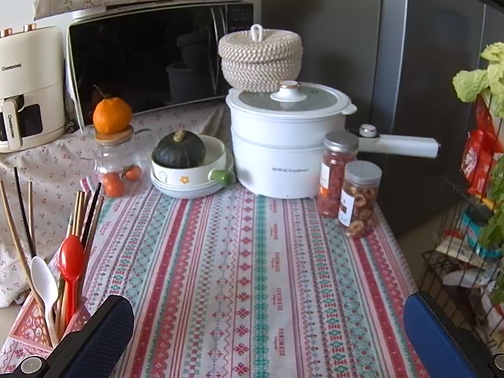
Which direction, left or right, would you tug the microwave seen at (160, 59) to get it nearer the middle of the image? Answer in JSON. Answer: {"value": "right"}
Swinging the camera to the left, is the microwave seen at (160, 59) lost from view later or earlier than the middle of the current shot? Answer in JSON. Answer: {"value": "later"}
